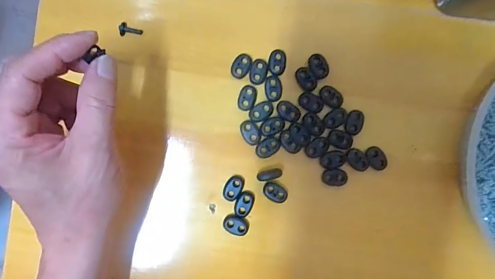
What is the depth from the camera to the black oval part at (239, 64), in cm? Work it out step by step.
Edge pixels: (247, 54), (235, 78)
Real size across the view ≈ 2.3 cm
Size in the image = √((247 − 235)² + (78 − 54)²) = 27 px
Focal length ≈ 340 px
Distance = focal length × real size ÷ size in the image = 340 × 2.3 ÷ 27 = 29.0 cm
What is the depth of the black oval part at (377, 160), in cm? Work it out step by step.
Edge pixels: (376, 146), (376, 170)
Real size across the view ≈ 2.1 cm
Size in the image = 170 − 146 = 24 px
Distance = focal length × real size ÷ size in the image = 340 × 2.1 ÷ 24 = 29.8 cm
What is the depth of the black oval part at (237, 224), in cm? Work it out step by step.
Edge pixels: (223, 221), (248, 229)
Real size across the view ≈ 2.3 cm
Size in the image = √((248 − 223)² + (229 − 221)²) = 26 px
Distance = focal length × real size ÷ size in the image = 340 × 2.3 ÷ 26 = 30.1 cm
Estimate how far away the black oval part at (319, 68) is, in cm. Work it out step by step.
Edge pixels: (312, 54), (324, 78)
Real size across the view ≈ 2.3 cm
Size in the image = √((324 − 312)² + (78 − 54)²) = 27 px
Distance = focal length × real size ÷ size in the image = 340 × 2.3 ÷ 27 = 29.0 cm
